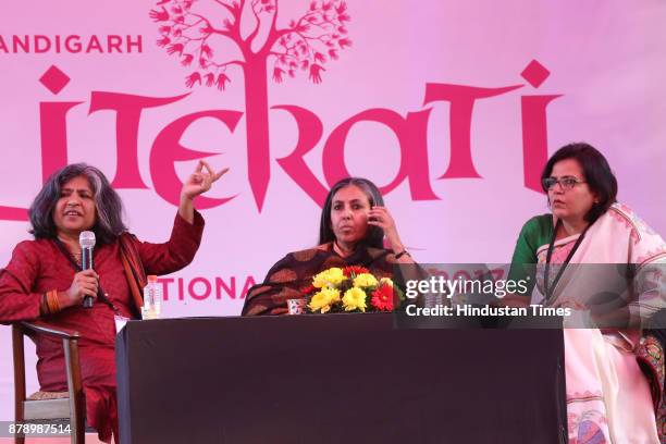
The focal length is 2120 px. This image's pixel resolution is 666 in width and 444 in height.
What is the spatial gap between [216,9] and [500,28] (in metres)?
1.54

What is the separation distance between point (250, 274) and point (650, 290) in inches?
140

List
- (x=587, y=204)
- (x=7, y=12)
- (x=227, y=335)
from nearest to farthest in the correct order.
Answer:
(x=227, y=335)
(x=587, y=204)
(x=7, y=12)

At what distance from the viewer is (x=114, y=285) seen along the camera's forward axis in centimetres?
905

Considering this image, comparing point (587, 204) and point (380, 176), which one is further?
point (380, 176)

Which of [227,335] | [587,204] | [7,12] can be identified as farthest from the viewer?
[7,12]

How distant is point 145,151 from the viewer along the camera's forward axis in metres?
11.2

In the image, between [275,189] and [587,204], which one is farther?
[275,189]

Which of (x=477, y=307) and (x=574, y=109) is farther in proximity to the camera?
(x=574, y=109)

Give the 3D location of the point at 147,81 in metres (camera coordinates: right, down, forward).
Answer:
(-0.98, -0.74, 11.19)

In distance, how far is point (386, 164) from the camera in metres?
11.3

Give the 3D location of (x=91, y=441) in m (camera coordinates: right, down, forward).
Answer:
(-1.17, 1.07, 10.33)

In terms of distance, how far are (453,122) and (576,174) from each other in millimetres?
2595

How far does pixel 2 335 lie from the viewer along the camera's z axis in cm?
1111

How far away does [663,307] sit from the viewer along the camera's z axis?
26.1 feet

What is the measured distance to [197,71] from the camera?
1120 cm

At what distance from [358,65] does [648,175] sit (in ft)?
5.50

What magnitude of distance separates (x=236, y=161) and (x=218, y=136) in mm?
165

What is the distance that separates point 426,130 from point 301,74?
729mm

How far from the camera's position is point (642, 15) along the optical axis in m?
11.6

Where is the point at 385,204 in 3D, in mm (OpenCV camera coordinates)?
(280, -95, 11258)

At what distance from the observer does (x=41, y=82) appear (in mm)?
11102

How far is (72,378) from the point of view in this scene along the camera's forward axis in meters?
7.95
